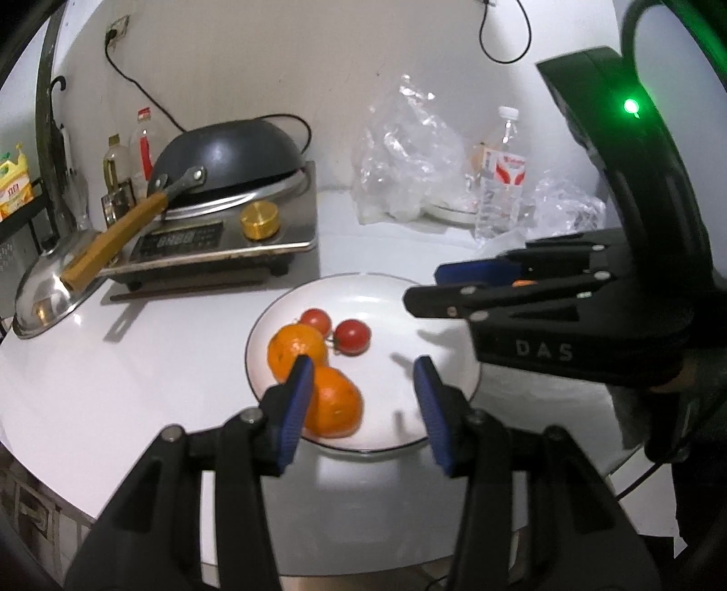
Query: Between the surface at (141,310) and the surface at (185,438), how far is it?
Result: 0.302 meters
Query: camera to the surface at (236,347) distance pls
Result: 0.235 meters
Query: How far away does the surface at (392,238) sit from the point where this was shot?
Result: 0.423 meters
